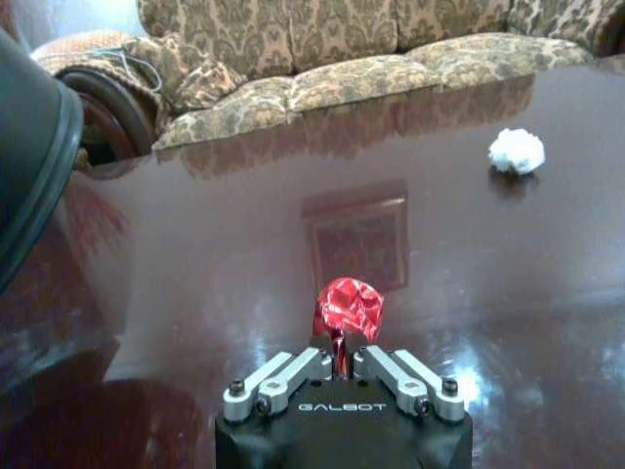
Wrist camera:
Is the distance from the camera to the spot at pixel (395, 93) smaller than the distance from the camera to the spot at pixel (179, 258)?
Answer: no
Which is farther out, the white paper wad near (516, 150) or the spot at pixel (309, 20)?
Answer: the spot at pixel (309, 20)
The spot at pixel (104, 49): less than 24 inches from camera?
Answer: no
